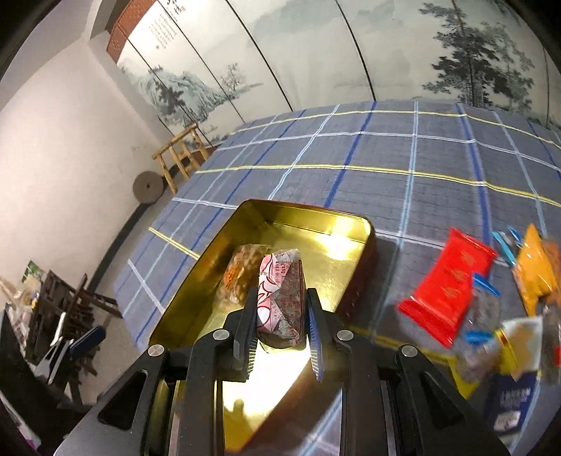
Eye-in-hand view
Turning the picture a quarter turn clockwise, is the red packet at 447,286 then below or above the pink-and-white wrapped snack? Below.
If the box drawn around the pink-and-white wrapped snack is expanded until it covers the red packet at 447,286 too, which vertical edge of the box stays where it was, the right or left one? Left.
